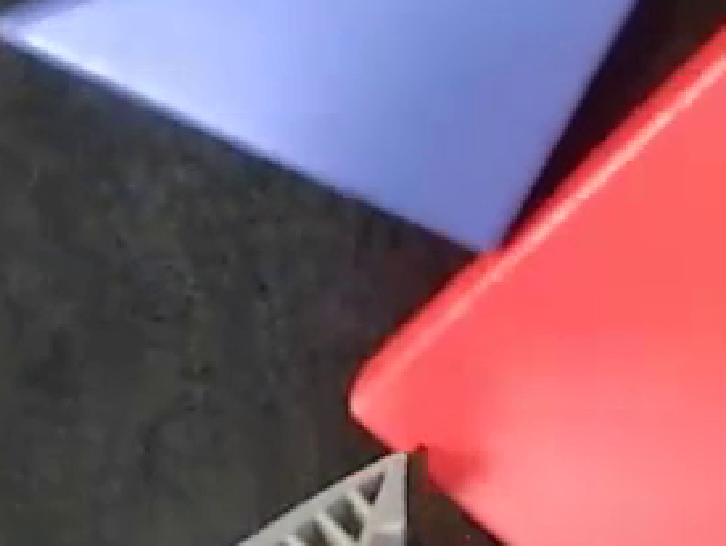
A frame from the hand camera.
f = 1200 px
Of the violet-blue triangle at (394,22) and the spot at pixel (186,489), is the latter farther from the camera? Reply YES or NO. YES.
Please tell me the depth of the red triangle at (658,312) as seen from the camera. Approximately 11.6cm.
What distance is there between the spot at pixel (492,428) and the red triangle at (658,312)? Approximately 2.1cm.
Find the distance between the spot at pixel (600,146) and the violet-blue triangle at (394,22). Approximately 2.3cm.
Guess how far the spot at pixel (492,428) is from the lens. Approximately 12.2cm.
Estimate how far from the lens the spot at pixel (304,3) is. Approximately 10.5cm.
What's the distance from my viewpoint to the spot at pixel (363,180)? Approximately 11.0cm.
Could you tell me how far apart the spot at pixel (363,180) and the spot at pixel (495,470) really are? Approximately 3.5cm.
